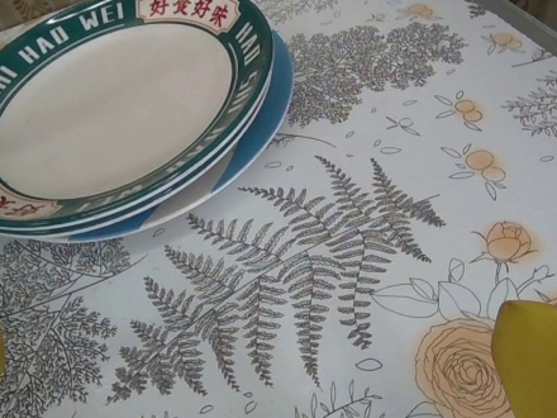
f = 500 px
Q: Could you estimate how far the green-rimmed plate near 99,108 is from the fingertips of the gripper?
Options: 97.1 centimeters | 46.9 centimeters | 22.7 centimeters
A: 22.7 centimeters
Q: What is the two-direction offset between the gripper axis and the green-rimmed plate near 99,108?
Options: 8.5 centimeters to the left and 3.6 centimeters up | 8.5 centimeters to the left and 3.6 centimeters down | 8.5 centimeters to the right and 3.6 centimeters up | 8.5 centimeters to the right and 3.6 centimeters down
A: 8.5 centimeters to the left and 3.6 centimeters down
